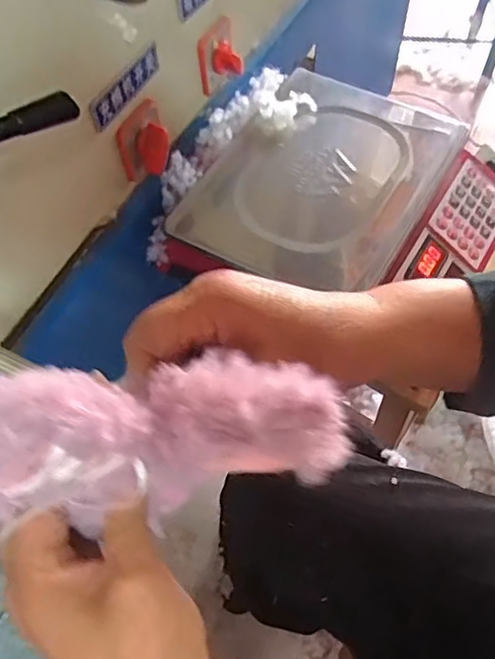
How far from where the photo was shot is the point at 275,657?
74.8 cm

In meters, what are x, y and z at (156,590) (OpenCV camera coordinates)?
(-0.038, 0.111, 0.239)

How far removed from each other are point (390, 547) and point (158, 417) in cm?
27.4

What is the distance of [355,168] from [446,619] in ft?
1.544

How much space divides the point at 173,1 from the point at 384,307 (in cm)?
46.9

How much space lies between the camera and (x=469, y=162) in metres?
0.715

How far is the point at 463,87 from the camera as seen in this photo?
162.3 cm

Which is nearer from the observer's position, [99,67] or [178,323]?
[178,323]

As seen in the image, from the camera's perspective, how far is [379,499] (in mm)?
448

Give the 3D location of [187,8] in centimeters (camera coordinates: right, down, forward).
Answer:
(-5.5, -30.3, 62.4)

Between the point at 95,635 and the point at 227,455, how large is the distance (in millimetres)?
100

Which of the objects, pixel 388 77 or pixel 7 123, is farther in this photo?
pixel 388 77

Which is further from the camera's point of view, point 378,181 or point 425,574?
point 378,181

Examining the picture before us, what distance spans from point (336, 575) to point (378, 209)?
15.42 inches

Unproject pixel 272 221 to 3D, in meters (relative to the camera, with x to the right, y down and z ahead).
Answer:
(0.027, -0.106, 0.627)

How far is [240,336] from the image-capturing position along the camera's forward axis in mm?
267

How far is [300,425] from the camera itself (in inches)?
7.96

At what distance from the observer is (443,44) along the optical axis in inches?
63.42

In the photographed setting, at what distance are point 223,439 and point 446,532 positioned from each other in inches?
11.69

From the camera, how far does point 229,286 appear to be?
0.270 meters

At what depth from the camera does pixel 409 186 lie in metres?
0.673

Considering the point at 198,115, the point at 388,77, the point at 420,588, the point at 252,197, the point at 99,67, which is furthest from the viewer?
the point at 388,77

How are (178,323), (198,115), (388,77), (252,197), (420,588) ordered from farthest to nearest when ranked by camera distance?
(388,77) > (198,115) > (252,197) > (420,588) > (178,323)
